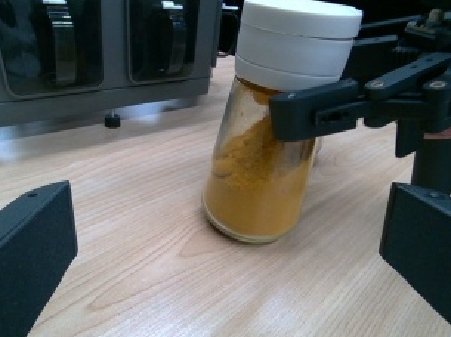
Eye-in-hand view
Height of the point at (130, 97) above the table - 30 mm
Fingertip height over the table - 85 mm
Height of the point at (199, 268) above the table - 0 mm
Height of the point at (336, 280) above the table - 0 mm
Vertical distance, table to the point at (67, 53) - 83 mm
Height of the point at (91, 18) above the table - 106 mm
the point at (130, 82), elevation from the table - 46 mm
